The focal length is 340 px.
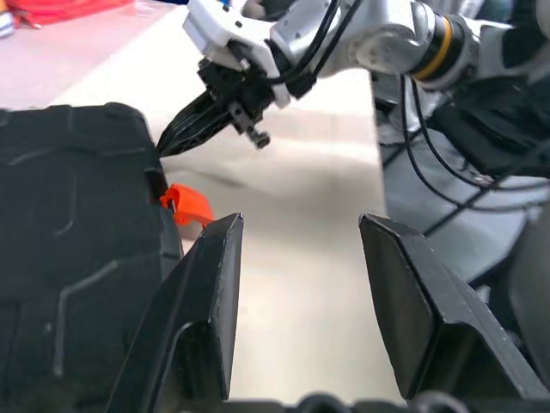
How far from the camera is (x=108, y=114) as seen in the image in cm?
27.4

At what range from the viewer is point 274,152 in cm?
34.4

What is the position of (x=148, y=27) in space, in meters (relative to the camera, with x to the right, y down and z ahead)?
(-0.211, -0.307, 0.572)

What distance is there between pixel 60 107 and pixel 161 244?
167mm

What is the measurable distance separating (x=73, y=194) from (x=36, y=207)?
20 millimetres

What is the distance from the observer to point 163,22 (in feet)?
1.974

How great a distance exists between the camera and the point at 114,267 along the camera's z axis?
17.9cm

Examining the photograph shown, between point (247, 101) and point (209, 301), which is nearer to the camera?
point (209, 301)

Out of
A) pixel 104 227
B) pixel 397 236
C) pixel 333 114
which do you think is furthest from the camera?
pixel 333 114

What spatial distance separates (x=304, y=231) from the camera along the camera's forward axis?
27.4 centimetres

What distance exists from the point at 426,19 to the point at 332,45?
8.2 cm

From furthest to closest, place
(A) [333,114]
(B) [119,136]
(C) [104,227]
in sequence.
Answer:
(A) [333,114] → (B) [119,136] → (C) [104,227]

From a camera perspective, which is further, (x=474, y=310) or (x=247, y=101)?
(x=247, y=101)

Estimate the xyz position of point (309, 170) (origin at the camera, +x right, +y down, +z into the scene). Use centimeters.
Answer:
(3.6, -3.7, 33.2)

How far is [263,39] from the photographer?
0.837ft

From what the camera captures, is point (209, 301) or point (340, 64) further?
point (340, 64)

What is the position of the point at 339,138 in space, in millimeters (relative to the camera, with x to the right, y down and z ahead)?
(75, -79, 386)

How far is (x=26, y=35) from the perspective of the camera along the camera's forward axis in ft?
1.606

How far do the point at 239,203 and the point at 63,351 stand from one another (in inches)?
6.48

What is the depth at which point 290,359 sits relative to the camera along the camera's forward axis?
0.658 ft

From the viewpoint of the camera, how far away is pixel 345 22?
0.259 m

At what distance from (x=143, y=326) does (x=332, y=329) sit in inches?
6.99

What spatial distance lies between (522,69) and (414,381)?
0.982ft
